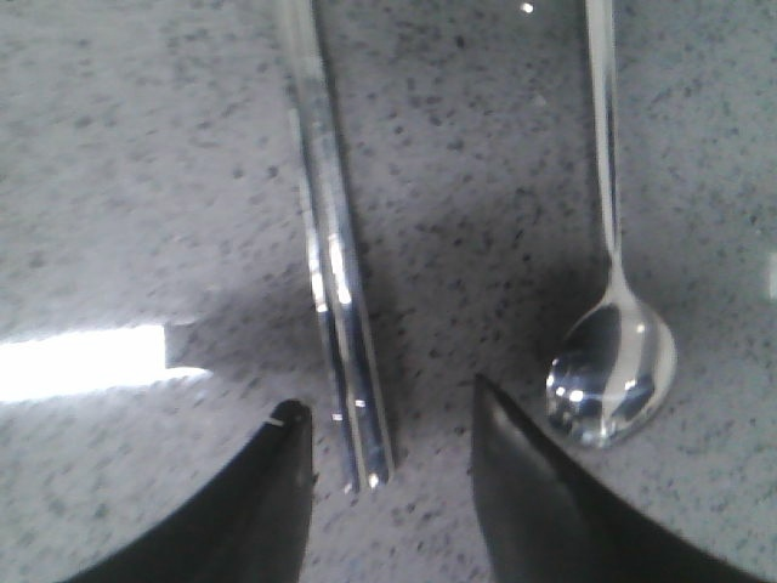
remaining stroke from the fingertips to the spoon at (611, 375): 51 millimetres.
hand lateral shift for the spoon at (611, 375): Right by 60 millimetres.
